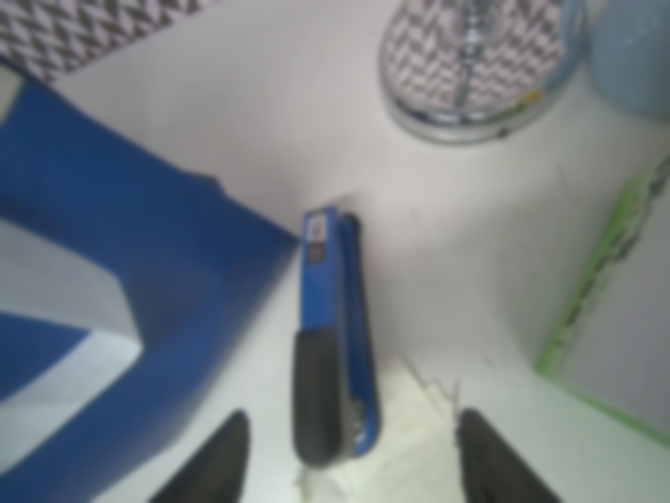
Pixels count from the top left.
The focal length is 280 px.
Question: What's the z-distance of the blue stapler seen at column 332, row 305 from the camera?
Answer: 6.2 inches.

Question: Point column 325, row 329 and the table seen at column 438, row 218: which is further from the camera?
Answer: The table seen at column 438, row 218.

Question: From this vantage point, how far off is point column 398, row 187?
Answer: 8.8 inches.

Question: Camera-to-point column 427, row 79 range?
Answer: 8.8 inches.

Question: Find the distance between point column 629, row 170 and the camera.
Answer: 7.1 inches.

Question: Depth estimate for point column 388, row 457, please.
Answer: 6.8 inches.

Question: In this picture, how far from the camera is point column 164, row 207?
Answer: 4.6 inches.

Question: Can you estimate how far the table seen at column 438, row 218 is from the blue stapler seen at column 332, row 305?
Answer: 4.1 inches.

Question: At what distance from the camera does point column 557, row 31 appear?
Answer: 7.9 inches.

